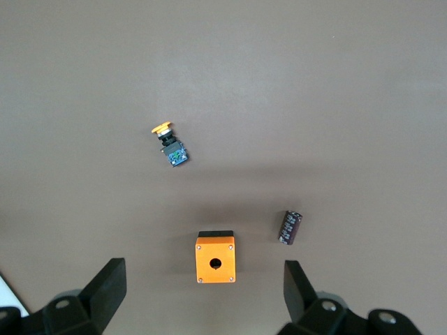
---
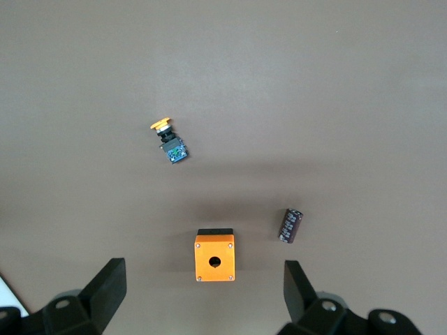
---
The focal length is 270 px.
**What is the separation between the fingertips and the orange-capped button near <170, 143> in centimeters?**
about 35.1cm

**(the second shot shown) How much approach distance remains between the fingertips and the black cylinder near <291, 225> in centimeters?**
about 34.2cm

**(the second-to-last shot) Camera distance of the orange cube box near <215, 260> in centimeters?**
about 50.5cm

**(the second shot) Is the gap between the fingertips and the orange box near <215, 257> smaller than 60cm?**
yes

